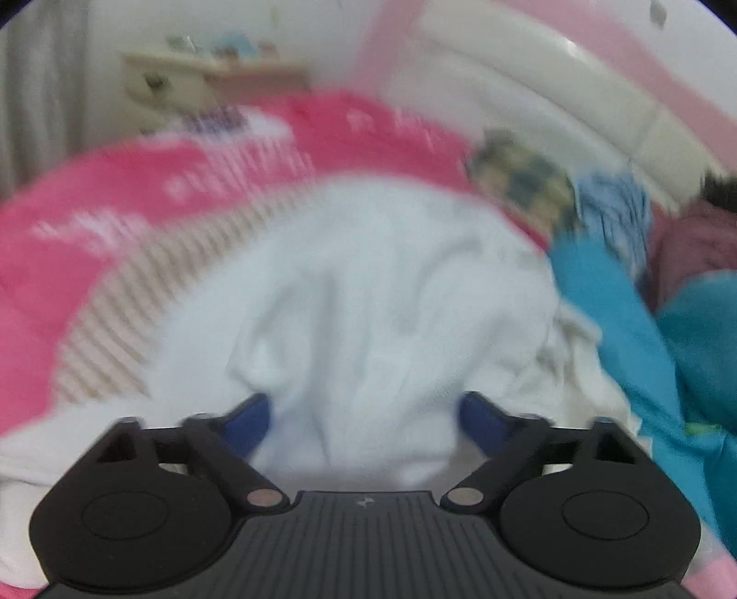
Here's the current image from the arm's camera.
Query: Find the depth of point (553,210).
[a] 106.1 cm
[b] 58.3 cm
Result: [b] 58.3 cm
Query: Between point (570,220) and point (396,498), what's closest to the camera?
[a] point (396,498)
[b] point (570,220)
Result: [a] point (396,498)
Query: what depth is point (475,34) at
[a] 62.9 cm
[b] 32.2 cm
Result: [a] 62.9 cm
Query: camera distance: point (122,225) less than point (568,103)?
[a] No
[b] Yes
Result: [b] Yes
